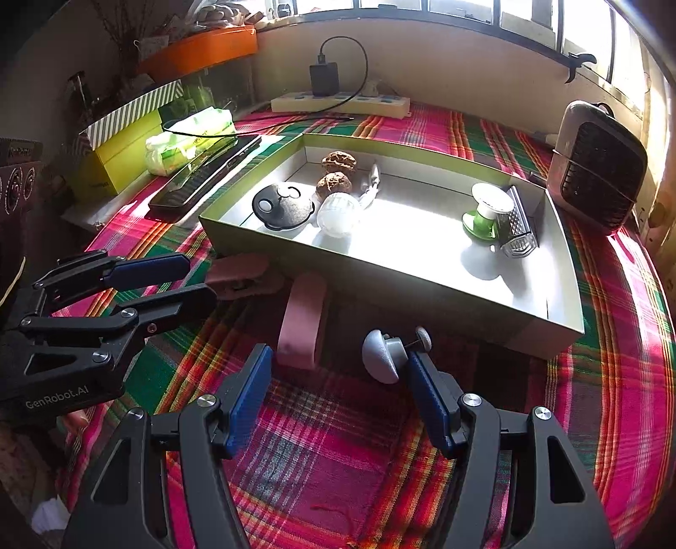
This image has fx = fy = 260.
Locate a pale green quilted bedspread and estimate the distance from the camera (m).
No pale green quilted bedspread in view, so I can't say.
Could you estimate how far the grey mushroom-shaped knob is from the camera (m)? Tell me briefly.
Roughly 0.104 m.
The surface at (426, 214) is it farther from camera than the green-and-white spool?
Yep.
